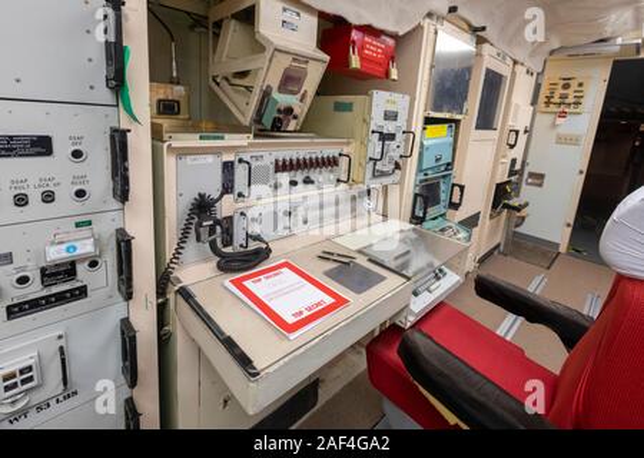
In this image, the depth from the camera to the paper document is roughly 93.7 centimetres.
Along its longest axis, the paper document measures 26.2 centimetres.
